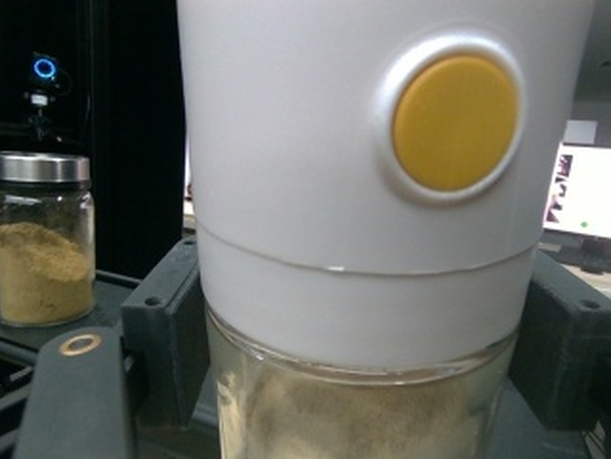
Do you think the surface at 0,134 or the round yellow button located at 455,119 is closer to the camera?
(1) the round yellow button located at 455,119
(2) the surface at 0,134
1
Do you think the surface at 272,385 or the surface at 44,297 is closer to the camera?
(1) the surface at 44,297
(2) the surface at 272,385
2
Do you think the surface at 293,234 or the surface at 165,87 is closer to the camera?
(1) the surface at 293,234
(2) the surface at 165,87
1
